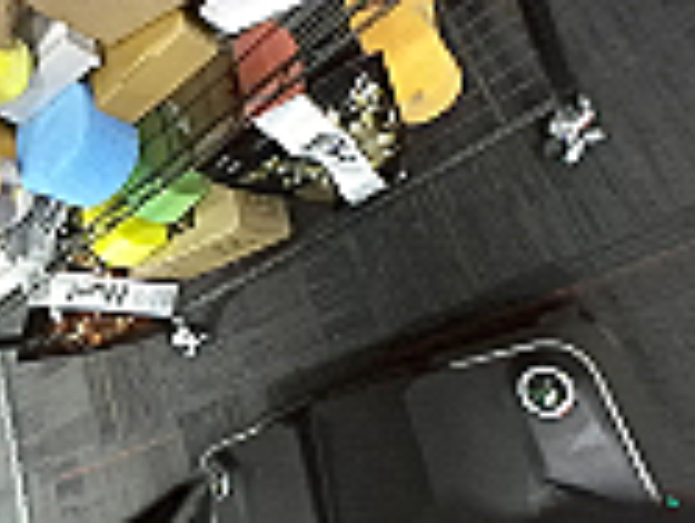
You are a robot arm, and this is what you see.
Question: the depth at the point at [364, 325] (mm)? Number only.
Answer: 1009

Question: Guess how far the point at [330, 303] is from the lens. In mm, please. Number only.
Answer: 1052

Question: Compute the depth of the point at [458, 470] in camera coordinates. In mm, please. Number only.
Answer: 617

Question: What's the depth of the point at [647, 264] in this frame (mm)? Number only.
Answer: 790

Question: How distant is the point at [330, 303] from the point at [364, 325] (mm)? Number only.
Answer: 92

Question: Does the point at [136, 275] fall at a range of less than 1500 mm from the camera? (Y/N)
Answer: Y

